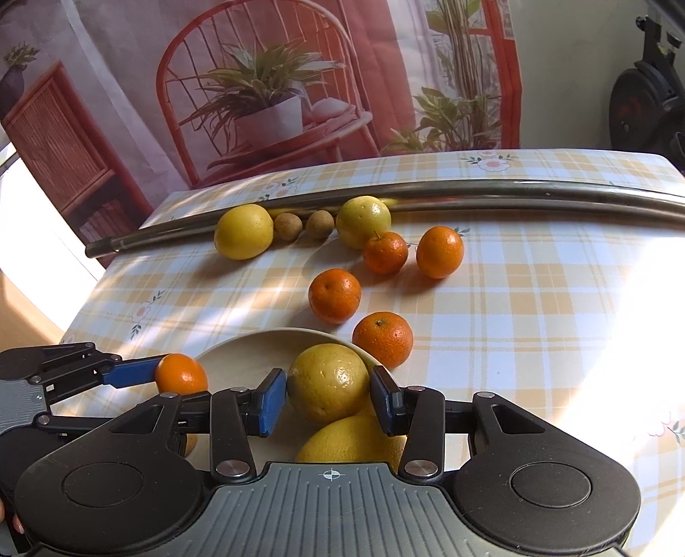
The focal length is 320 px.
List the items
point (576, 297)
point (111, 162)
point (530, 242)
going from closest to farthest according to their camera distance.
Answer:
1. point (576, 297)
2. point (530, 242)
3. point (111, 162)

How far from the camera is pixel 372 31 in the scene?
0.49 metres

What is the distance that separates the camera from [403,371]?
0.20 meters

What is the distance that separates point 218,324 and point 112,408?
0.468ft

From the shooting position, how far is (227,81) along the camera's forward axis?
0.49 meters

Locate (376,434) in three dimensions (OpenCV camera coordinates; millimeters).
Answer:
(18, 51, 113)

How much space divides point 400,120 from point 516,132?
0.42 metres

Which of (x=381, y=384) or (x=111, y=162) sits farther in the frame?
(x=111, y=162)

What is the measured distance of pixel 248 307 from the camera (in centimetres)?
27.7

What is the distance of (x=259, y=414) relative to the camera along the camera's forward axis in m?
0.09

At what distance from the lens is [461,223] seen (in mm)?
263

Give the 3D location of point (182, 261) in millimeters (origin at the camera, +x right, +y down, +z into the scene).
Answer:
(-182, -47, 369)

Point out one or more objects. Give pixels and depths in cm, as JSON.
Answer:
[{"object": "yellow-green citrus", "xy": [327, 381], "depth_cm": 13.0}]

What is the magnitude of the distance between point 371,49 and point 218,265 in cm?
56.8

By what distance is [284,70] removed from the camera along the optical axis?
0.51 metres

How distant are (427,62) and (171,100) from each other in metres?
0.57

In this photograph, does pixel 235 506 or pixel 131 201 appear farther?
pixel 131 201

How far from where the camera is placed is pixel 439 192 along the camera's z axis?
263 millimetres
